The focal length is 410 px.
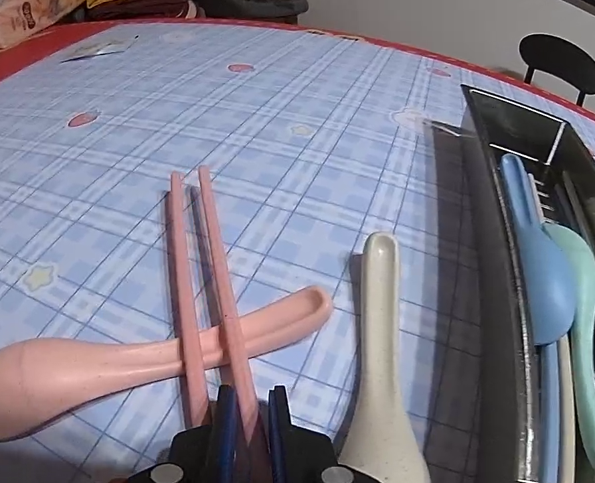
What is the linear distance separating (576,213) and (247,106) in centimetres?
24.7

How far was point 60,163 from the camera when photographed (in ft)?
0.778

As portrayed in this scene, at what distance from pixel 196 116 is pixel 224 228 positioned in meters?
0.133

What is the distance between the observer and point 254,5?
0.921 metres

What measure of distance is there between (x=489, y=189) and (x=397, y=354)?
0.308 feet

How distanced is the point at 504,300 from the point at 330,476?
9.9 cm

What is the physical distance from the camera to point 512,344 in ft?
0.370

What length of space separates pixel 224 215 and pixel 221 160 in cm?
5.4

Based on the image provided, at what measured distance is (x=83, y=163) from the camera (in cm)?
23.7

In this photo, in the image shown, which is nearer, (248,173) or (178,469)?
(178,469)

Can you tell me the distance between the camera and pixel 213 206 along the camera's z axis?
0.638ft

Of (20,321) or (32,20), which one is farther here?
(32,20)

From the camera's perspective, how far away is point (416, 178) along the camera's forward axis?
24.4cm

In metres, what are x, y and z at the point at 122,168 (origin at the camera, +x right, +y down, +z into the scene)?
(-0.105, -0.047, 0.232)

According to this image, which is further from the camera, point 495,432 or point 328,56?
point 328,56

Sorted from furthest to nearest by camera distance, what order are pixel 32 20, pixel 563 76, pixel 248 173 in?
pixel 563 76 > pixel 32 20 > pixel 248 173

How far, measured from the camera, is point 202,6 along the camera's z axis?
0.898 m

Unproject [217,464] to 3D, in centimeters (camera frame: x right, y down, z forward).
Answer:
(-1.6, 4.7, 7.7)

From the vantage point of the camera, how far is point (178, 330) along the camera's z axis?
0.150m

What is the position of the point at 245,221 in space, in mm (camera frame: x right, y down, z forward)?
(-25, -10, 200)

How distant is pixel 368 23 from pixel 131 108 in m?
1.064

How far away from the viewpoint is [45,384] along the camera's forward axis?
4.22 inches

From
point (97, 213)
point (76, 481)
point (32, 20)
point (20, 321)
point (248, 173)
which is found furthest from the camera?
point (32, 20)
